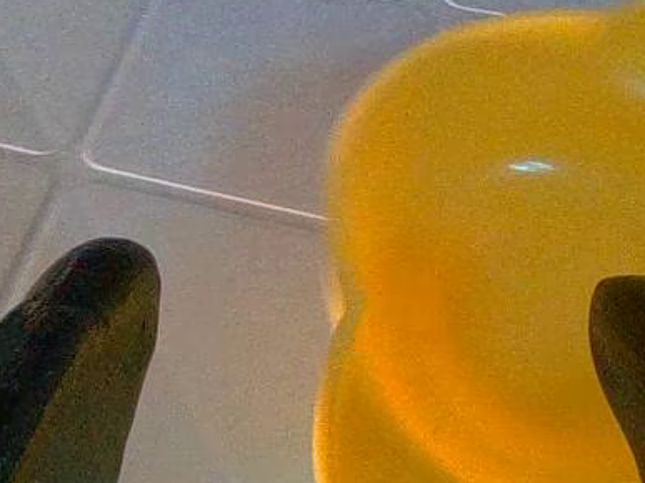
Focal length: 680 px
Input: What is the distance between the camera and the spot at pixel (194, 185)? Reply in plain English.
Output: 20.7 centimeters, roughly.
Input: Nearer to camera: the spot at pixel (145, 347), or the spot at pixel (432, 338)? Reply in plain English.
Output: The nearer one is the spot at pixel (145, 347).
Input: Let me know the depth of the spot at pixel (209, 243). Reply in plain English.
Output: Roughly 19.3 centimeters.
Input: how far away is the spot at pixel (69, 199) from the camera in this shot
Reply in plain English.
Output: Around 20.7 centimeters.
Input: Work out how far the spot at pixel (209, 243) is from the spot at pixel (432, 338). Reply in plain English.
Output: About 7.1 centimeters apart.
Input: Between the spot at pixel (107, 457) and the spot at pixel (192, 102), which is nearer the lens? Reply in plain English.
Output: The spot at pixel (107, 457).
